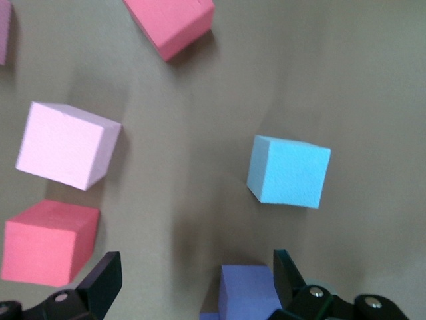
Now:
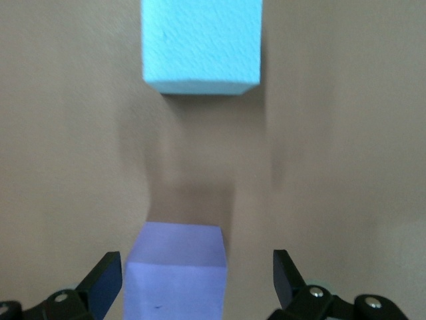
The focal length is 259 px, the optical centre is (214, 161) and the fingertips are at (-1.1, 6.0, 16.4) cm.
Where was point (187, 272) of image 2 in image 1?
[263, 303]
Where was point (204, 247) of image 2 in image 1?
[265, 283]
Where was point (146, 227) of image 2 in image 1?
[224, 268]
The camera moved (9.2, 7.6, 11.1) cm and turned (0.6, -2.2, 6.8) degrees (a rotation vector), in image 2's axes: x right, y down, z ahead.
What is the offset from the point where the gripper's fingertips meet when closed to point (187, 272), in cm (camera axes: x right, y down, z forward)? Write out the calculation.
Match in image 1: (263, 303)
Lens distortion: small
Without the rotation = (263, 303) rotated by (-0.6, 2.2, -6.8) degrees = (291, 300)
Shift in x = 291 - 187 = 104 px
Pixels from centre = 291 - 214 = 77 px
Depth = (focal length · move right - pixels from centre · move ahead) / shift = (259 · 9.2 - 77 · 11.1) / 104 = (2382.8 - 854.7) / 104 = 1528.1 / 104 = 14.7 cm
Right of the camera = (x - centre x) · depth / focal length = (187 - 214) · 14.7 / 259 = -1.5 cm
Down from the camera = (y - centre y) · depth / focal length = (272 - 161) · 14.7 / 259 = 6.3 cm
Offset = (right, down, depth) - fingertips = (-1.5, 6.3, 14.7) - (-1.1, 6.0, 16.4) = (-0.4, 0.3, -1.7) cm
Between the fingers? yes
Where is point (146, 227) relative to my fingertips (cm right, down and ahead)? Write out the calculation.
Match in image 1: (224, 268)
Lens distortion: small
Without the rotation = (224, 268) rotated by (-0.6, 2.2, -6.8) degrees = (247, 269)
Shift in x = 247 - 146 = 101 px
Pixels from centre = 247 - 214 = 33 px
Depth = (focal length · move right - pixels from centre · move ahead) / shift = (259 · 9.2 - 33 · 11.1) / 101 = (2382.8 - 366.3) / 101 = 2016.5 / 101 = 20.0 cm
Right of the camera = (x - centre x) · depth / focal length = (146 - 214) · 20.0 / 259 = -5.3 cm
Down from the camera = (y - centre y) · depth / focal length = (227 - 161) · 20.0 / 259 = 5.1 cm
Offset = (right, down, depth) - fingertips = (-5.3, 5.1, 20.0) - (-1.1, 6.0, 16.4) = (-4.2, -0.9, 3.6) cm
Between the fingers? no
